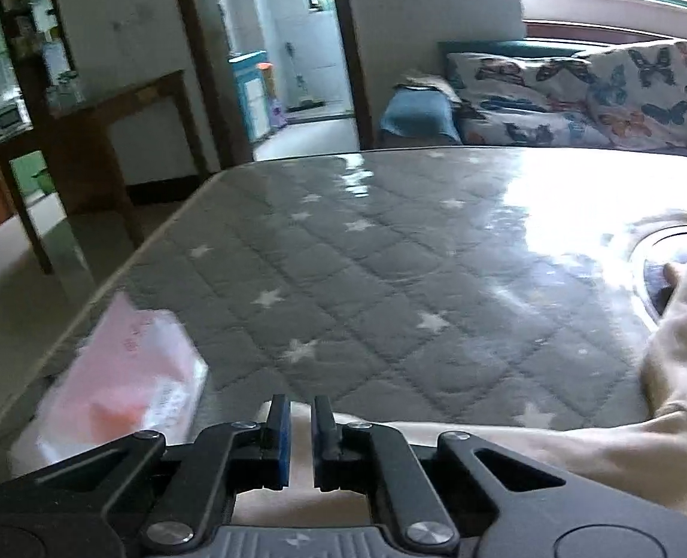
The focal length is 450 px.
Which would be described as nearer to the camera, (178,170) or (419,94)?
(419,94)

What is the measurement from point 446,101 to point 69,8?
2173mm

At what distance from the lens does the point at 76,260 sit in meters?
2.099

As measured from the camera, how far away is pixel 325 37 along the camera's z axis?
3635mm

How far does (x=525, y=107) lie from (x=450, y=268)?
1.491m

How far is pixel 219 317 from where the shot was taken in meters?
0.320

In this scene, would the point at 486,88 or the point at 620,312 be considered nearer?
the point at 620,312

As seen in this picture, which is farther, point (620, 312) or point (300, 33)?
point (300, 33)

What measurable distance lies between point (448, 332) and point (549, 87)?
1.635 m

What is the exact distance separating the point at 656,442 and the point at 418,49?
6.435 ft

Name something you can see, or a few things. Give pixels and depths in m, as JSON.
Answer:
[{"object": "garment", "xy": [597, 457], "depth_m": 0.160}, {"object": "pink plastic bag", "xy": [124, 386], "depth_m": 0.206}]

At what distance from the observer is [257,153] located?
2.973 m

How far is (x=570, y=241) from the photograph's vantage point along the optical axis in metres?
0.342

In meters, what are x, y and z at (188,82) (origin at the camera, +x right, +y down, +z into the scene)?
(-0.786, -1.035, 2.065)

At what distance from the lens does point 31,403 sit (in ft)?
0.847

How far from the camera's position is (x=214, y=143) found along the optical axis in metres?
2.235

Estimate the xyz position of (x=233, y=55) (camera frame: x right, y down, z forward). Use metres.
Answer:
(-0.913, -1.965, 3.459)

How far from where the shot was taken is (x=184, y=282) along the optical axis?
1.216 feet
